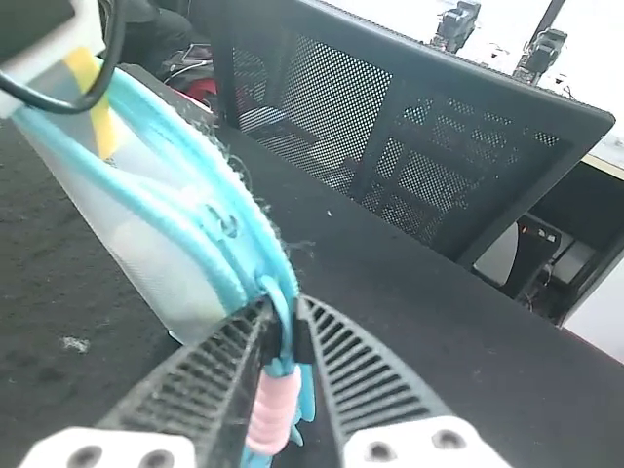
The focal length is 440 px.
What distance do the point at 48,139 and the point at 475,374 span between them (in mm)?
323

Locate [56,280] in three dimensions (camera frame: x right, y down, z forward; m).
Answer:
(-0.174, 0.034, 0.308)

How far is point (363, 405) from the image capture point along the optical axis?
0.299 feet

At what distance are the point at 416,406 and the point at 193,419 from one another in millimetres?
45

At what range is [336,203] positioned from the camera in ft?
1.60

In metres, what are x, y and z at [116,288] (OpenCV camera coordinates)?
(-0.135, 0.041, 0.315)

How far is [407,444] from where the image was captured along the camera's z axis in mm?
75

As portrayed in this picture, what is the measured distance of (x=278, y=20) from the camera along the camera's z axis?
532 mm

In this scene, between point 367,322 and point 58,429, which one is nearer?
point 58,429

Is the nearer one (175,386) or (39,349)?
(175,386)

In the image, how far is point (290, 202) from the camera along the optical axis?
0.47 meters

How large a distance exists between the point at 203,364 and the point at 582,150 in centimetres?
44.3

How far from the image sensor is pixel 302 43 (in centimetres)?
53.3

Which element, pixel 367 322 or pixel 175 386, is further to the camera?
pixel 367 322

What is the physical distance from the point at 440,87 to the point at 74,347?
1.344ft

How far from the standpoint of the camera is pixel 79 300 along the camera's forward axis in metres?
0.30

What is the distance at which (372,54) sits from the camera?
1.609 ft
